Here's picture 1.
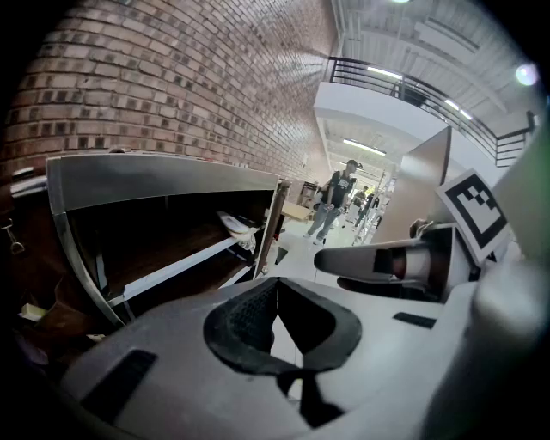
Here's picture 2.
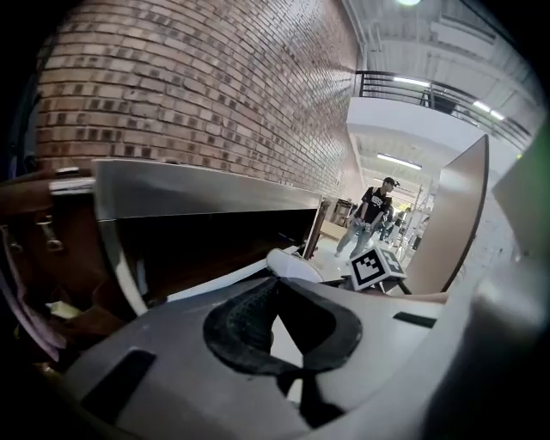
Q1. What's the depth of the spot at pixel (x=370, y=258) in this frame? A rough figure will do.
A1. 0.19 m

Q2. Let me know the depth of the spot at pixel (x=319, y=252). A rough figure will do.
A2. 2.50 m

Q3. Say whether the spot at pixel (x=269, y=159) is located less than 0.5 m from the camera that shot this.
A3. no

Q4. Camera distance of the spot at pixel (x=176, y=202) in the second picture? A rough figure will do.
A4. 0.16 m

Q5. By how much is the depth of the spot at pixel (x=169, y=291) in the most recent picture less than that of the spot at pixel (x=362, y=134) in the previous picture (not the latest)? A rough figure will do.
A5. 2.41 m

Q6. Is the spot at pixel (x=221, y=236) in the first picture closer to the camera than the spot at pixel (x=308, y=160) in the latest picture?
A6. yes

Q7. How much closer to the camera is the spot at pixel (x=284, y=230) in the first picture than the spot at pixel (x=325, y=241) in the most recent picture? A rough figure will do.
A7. 0.45 m

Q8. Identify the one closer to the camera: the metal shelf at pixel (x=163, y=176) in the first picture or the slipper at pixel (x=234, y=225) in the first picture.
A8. the metal shelf

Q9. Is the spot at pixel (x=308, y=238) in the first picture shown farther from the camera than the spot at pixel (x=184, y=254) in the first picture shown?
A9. yes

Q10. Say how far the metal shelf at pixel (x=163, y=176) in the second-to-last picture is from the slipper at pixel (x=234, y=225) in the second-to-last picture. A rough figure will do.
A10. 0.41 m

